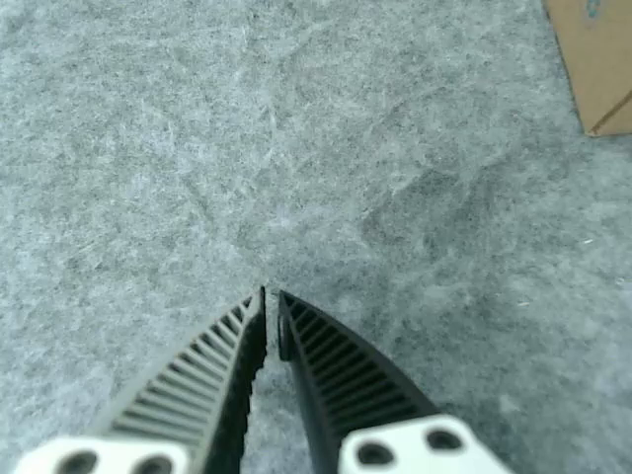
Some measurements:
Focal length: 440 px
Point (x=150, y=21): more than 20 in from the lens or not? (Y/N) N
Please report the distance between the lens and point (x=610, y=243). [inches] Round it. 6 in from the camera.
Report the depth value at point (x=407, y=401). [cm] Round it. Its depth is about 8 cm.
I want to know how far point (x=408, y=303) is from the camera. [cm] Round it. Point (x=408, y=303) sits about 15 cm away.
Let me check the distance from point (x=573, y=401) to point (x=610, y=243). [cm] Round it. Close to 6 cm.
